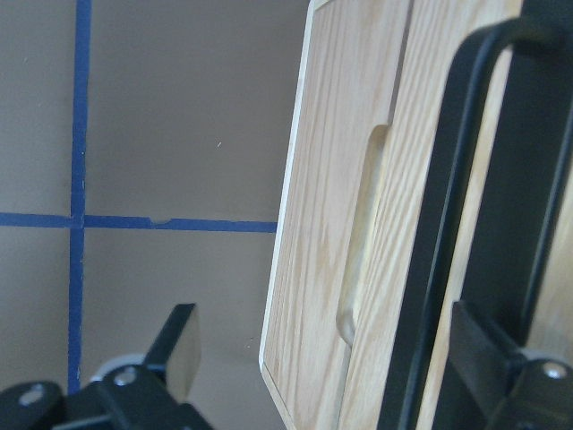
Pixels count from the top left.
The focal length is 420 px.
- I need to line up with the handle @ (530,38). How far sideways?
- Right 2.4 in.
